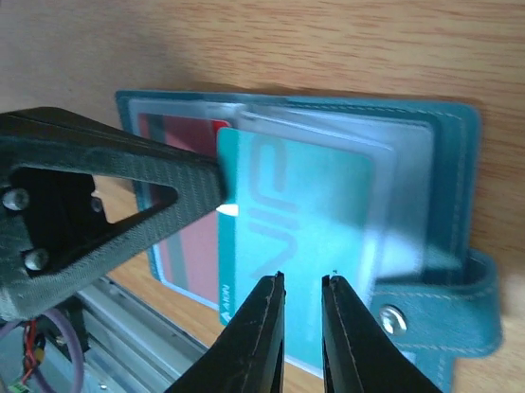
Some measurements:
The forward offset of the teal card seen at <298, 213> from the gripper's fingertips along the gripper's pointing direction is 0.030 m.
